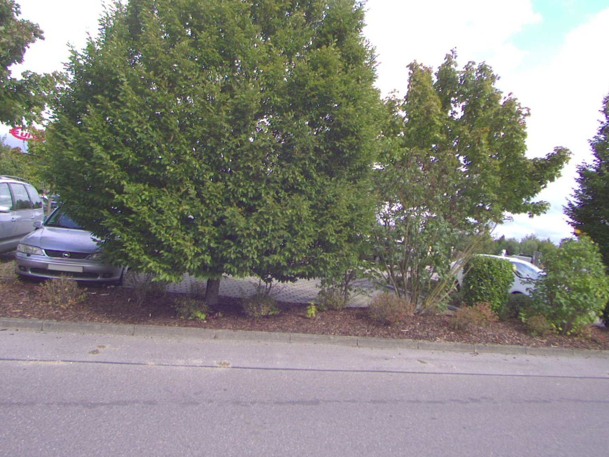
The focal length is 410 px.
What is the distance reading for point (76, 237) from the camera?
670 cm

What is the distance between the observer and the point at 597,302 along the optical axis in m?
7.68

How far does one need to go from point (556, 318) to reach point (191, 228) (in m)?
6.91

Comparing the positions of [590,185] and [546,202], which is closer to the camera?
[590,185]

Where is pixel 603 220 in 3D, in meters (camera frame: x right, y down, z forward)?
(6.61, -0.18, 9.46)

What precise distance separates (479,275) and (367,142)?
477 centimetres

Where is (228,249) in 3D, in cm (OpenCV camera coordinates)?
(-93, 24, 497)

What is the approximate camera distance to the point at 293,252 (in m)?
5.45

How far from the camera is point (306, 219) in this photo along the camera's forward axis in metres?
5.26

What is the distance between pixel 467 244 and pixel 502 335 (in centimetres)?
159

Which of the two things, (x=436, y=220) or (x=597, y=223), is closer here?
(x=436, y=220)

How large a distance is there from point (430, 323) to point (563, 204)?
5.87m

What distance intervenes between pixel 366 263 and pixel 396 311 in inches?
33.8

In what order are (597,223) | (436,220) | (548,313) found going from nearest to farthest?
(436,220)
(548,313)
(597,223)

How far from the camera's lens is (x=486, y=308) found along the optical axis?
771 centimetres

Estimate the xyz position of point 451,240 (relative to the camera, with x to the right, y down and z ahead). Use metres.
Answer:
(2.40, 0.18, 6.86)

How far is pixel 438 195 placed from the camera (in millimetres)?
6469

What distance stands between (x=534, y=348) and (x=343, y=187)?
420cm

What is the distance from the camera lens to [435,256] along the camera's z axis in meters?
7.00

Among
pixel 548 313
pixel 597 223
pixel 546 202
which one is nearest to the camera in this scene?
pixel 548 313

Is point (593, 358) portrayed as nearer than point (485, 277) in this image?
Yes

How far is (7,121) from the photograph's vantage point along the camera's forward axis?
9.29 meters

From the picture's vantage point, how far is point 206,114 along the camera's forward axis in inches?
183
